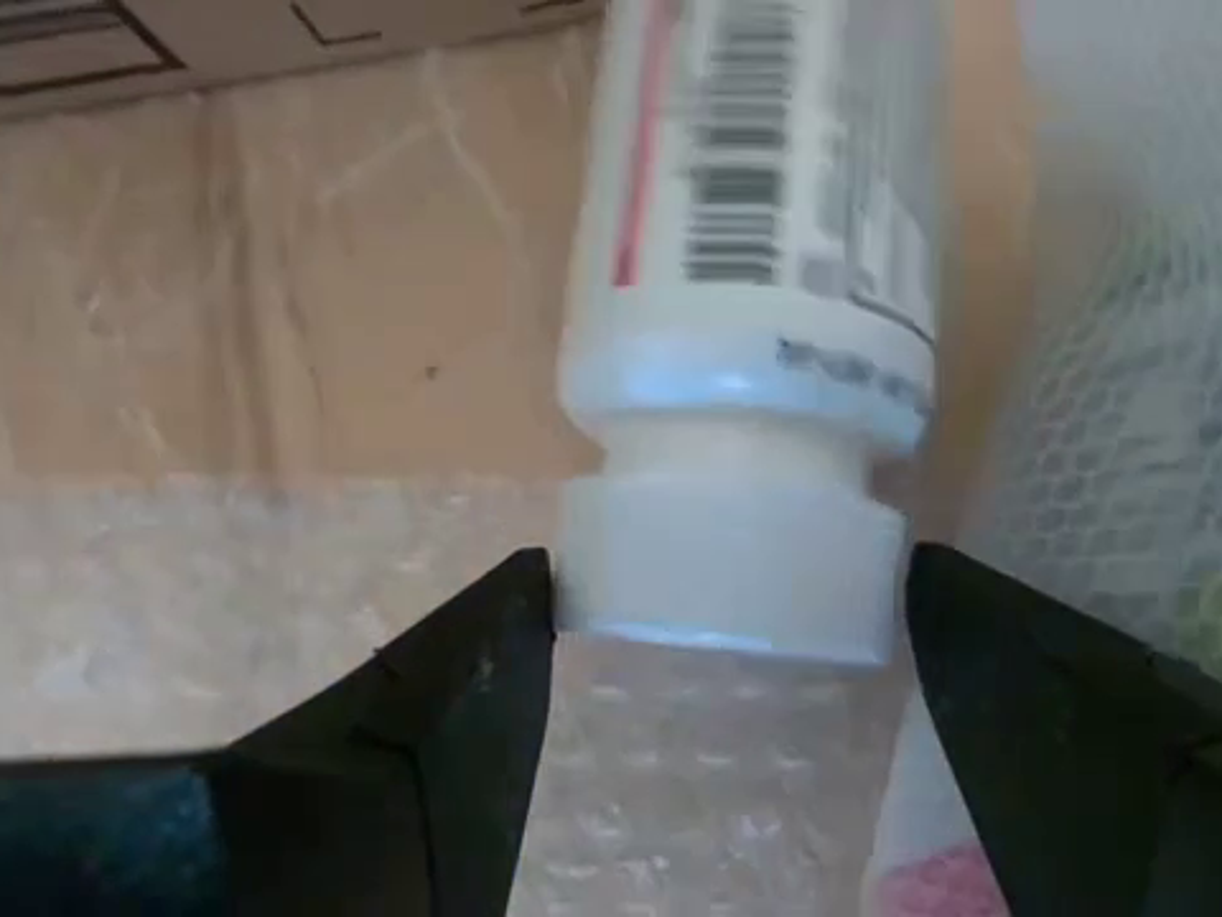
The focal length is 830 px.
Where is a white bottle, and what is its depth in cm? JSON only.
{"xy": [752, 289], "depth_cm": 9.1}
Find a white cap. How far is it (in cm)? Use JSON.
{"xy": [747, 564], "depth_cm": 9.0}
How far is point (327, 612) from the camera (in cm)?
13.5
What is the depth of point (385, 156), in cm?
15.5
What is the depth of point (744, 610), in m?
0.090
